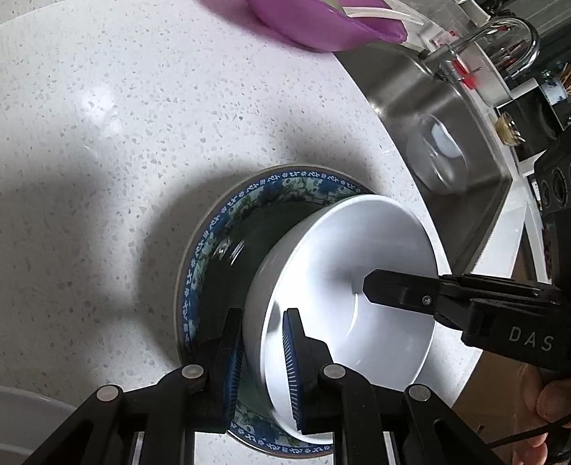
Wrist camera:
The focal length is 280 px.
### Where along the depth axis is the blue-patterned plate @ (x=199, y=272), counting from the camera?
11 cm.

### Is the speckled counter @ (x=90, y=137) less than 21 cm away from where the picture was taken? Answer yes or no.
Yes.

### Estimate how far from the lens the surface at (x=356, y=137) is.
23 cm.

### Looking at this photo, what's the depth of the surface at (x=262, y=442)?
9 cm.

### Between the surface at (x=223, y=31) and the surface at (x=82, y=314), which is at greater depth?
The surface at (x=223, y=31).

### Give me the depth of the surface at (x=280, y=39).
22 cm.

